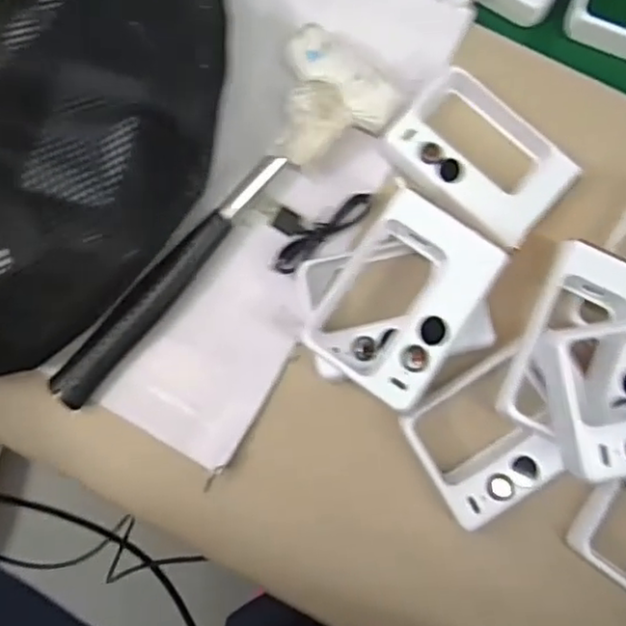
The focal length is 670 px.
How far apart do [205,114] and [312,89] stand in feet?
0.214

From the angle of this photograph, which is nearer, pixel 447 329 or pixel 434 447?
pixel 447 329

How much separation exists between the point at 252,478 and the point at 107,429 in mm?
82

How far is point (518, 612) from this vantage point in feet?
1.238

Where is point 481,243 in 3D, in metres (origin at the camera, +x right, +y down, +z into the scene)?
(0.085, -0.035, 0.329)

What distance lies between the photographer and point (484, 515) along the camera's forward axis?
344 mm

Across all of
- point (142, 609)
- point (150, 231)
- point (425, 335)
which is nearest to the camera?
point (425, 335)

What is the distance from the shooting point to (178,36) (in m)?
0.376

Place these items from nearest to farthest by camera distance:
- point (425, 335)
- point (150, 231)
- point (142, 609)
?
point (425, 335)
point (150, 231)
point (142, 609)

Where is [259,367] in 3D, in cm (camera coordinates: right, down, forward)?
(-2.9, 2.8, 37.9)

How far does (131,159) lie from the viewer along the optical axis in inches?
13.64

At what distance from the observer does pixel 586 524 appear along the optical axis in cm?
34.7

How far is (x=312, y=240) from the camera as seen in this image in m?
0.374

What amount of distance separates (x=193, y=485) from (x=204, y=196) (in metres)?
0.154

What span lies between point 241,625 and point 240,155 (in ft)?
1.150

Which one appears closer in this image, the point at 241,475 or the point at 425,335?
the point at 425,335

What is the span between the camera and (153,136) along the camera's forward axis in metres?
0.354

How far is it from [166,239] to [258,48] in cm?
12.9

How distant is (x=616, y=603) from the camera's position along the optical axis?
1.210 ft

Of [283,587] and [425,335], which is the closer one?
[425,335]

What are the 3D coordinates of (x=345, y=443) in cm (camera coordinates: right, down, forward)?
(1.8, 6.8, 36.9)

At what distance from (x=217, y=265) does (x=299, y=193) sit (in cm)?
6.3

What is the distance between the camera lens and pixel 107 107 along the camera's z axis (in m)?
0.345
